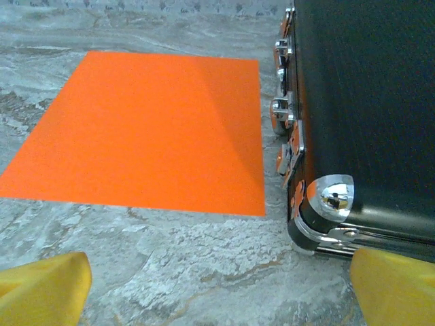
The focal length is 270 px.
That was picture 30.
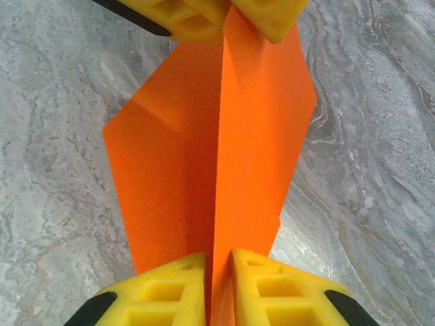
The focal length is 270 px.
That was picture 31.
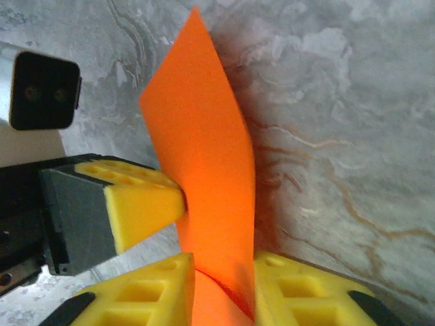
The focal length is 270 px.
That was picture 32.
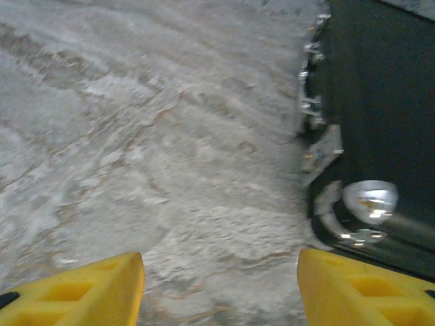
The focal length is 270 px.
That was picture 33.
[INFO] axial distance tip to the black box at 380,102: 9.7 cm.
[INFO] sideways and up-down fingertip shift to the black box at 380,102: 10.2 cm right, 3.6 cm up.
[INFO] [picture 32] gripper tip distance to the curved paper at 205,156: 4.4 cm.
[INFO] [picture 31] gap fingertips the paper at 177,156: 5.8 cm.
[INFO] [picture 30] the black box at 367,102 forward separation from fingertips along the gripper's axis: 8.4 cm.
